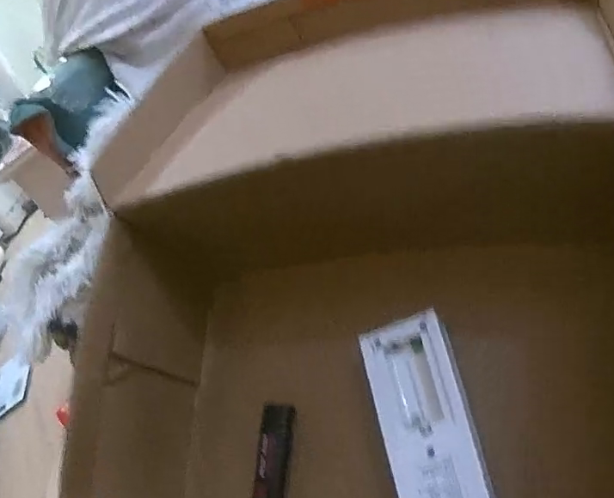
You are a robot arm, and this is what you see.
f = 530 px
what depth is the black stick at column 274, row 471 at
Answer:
28.1 cm.
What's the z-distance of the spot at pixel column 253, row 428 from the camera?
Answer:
31.1 cm.
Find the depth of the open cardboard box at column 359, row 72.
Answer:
29.3 cm.
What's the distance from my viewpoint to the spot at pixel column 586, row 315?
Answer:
24.3 cm.
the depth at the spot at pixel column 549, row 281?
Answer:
26.1 cm.
